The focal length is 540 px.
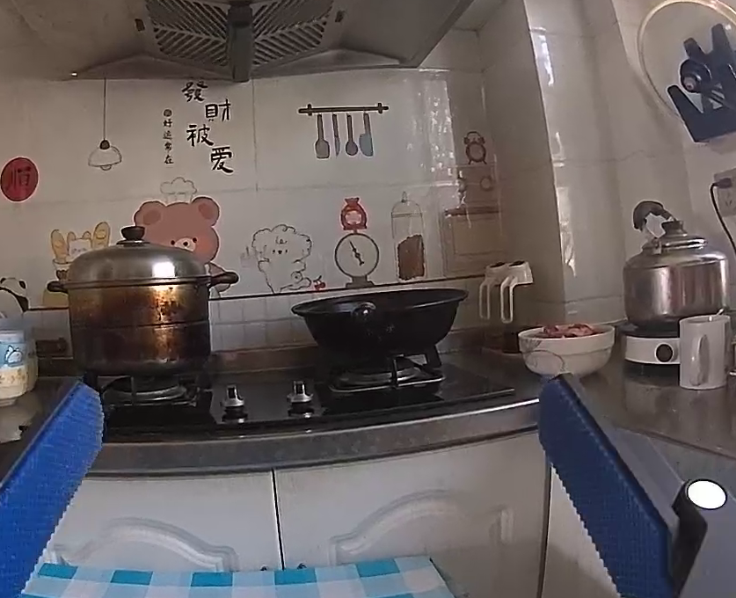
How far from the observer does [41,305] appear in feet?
3.598

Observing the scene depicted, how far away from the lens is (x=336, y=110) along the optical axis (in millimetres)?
1238

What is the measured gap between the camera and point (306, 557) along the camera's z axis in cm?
71.5

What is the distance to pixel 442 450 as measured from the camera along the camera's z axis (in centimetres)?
75.3

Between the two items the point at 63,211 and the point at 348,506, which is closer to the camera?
the point at 348,506

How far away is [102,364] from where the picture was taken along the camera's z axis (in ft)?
2.632

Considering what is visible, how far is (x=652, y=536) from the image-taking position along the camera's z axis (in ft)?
0.236

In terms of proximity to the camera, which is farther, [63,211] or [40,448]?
[63,211]

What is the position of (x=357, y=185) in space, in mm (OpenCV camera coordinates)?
(-24, -266, 1254)

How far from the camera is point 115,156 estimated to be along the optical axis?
112.4 cm

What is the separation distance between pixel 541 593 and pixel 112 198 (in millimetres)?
1193

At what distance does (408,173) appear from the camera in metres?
1.281

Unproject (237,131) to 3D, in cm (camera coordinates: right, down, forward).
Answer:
(-30.0, -38.5, 118.7)

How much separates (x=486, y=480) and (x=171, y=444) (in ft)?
1.479

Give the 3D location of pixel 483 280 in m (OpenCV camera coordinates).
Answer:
(0.286, -0.043, 1.327)

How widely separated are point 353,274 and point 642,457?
117.7cm

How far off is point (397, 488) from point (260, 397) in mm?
280

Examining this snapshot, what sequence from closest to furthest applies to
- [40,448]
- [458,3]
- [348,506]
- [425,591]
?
[40,448] < [425,591] < [348,506] < [458,3]

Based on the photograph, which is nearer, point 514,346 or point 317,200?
point 514,346

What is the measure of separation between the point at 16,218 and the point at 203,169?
478mm

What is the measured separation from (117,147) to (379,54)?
668 mm

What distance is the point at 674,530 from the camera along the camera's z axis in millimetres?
71

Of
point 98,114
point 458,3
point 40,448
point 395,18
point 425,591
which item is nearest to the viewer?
point 40,448
